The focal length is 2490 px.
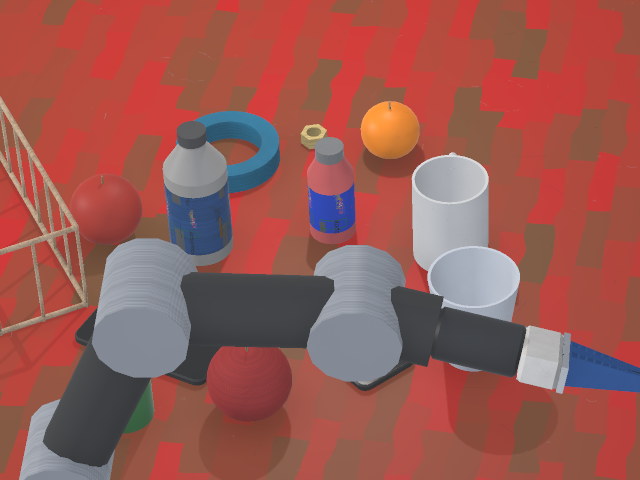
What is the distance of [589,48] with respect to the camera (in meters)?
2.875

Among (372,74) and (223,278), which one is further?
(372,74)

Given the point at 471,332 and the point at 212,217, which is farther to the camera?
the point at 212,217

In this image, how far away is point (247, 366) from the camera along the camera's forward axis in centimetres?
239.4

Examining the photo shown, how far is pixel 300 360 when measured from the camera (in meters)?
2.504

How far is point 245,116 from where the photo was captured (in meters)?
2.766

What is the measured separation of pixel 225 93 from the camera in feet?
9.312

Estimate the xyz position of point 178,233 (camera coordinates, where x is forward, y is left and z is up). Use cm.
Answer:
(259.7, 14.8, 0.7)

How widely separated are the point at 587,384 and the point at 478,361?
0.095 metres

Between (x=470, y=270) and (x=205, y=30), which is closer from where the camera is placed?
(x=470, y=270)

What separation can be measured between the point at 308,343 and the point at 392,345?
72 millimetres

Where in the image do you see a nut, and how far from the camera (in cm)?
[312,135], 277.1 cm

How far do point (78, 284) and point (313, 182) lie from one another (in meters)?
0.267

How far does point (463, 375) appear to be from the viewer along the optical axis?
2478mm

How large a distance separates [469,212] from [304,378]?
0.243 metres

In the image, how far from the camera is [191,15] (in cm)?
295.4

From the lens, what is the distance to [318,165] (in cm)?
258.2

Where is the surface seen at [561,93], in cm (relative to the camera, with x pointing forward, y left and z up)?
(281.3, -27.3, 16.6)
